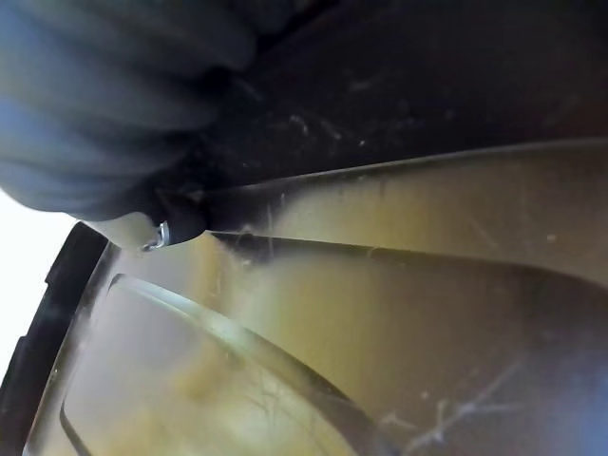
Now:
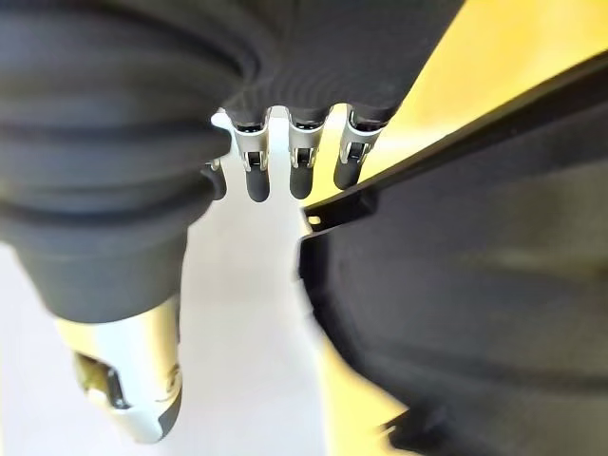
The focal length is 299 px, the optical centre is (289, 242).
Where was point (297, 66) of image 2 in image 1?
moved
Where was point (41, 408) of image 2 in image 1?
out of view
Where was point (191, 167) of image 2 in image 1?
on the gripper
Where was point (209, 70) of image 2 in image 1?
on the gripper
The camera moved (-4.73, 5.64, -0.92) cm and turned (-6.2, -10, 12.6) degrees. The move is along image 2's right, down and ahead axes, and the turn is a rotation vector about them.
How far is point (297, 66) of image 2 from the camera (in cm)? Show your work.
Match in image 1: it moved, so can't triangulate
Estimated depth ≈ 7.0 cm
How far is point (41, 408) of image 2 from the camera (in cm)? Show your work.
Match in image 1: out of view, so can't triangulate
Estimated depth ≈ 42.2 cm
